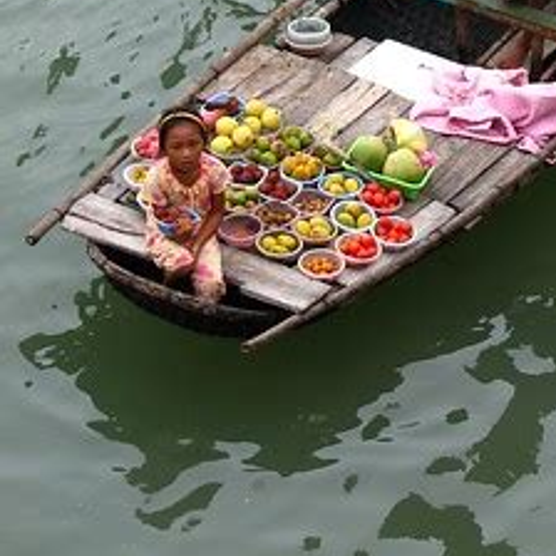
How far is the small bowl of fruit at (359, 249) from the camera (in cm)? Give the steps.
Endpoints: (336, 249), (381, 249)
Actual span ≈ 22.0 cm
Apparent span = 381 - 336 = 45 px
Focal length ≈ 1860 px
Depth = focal length × actual span / apparent span = 1860 × 22.0 / 45 = 909.3 cm
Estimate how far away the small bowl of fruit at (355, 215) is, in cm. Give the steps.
Endpoints: (329, 215), (375, 215)
Actual span ≈ 23.2 cm
Apparent span = 375 - 329 = 46 px
Depth = focal length × actual span / apparent span = 1860 × 23.2 / 46 = 938.1 cm
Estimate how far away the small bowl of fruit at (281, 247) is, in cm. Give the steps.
Endpoints: (255, 245), (301, 245)
Actual span ≈ 22.7 cm
Apparent span = 301 - 255 = 46 px
Depth = focal length × actual span / apparent span = 1860 × 22.7 / 46 = 917.9 cm
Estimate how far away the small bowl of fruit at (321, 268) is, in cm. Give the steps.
Endpoints: (297, 265), (345, 265)
Actual span ≈ 23.2 cm
Apparent span = 345 - 297 = 48 px
Depth = focal length × actual span / apparent span = 1860 × 23.2 / 48 = 899.0 cm
